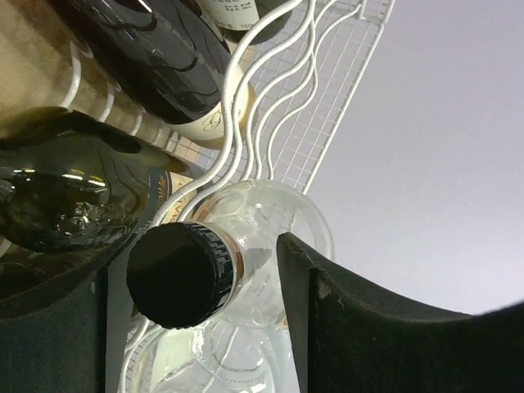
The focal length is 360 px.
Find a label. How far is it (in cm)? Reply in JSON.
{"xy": [230, 18], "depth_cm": 25.5}
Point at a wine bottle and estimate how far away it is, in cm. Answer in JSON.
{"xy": [71, 182], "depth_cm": 16.1}
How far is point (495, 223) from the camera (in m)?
0.434
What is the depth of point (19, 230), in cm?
15.6
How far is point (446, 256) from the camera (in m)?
0.437
